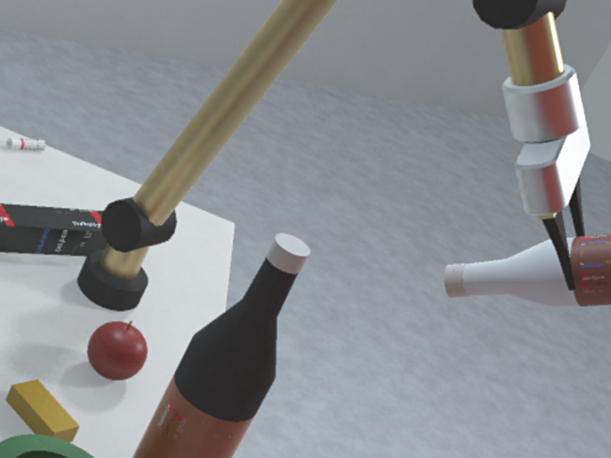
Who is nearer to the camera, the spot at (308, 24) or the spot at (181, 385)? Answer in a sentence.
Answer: The spot at (181, 385) is the nearer one.
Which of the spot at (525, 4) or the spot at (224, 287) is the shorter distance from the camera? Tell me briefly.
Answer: Should be the spot at (525, 4).
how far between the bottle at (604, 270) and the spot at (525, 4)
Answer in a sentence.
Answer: They're about 23.9cm apart.
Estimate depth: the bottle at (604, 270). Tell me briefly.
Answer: Approximately 109.0cm.
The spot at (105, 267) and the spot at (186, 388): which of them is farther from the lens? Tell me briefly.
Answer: The spot at (105, 267), by depth.
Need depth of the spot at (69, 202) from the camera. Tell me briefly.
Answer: Looks like 155.4cm.
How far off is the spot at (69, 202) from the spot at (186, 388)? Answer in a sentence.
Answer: They're about 57.1cm apart.
